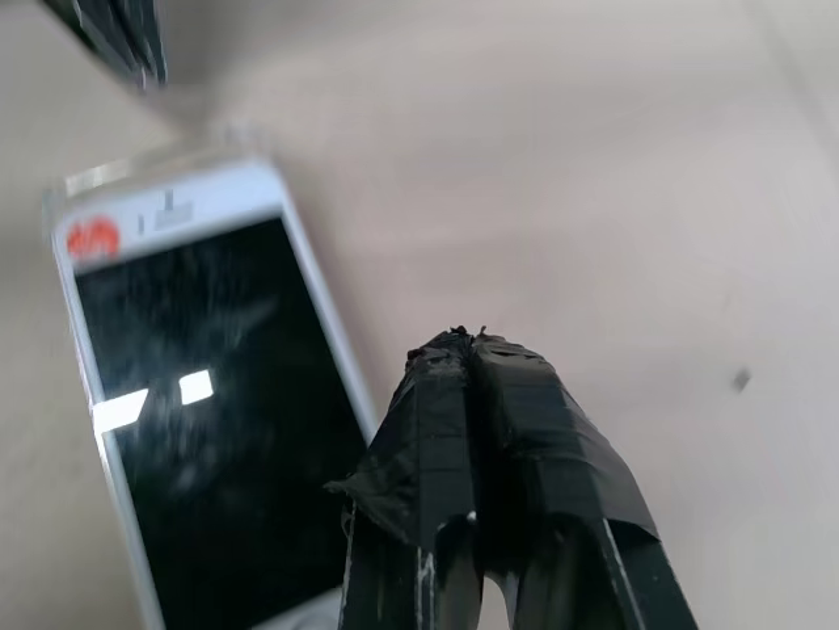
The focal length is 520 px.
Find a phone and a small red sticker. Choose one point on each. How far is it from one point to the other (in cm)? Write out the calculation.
Phone: pixel (231, 406), depth ≈ 12.2 cm
Small red sticker: pixel (95, 236), depth ≈ 13.3 cm
Difference across the image ≈ 5.7 cm
Depth difference = 13.3 − 12.2 = 1.1 cm
Total distance = √(difference across the image² + depth difference²) = √(5.7² + 1.1²) = 5.8 cm
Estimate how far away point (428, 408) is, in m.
0.068
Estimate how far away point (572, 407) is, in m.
0.068
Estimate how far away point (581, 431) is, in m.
0.064
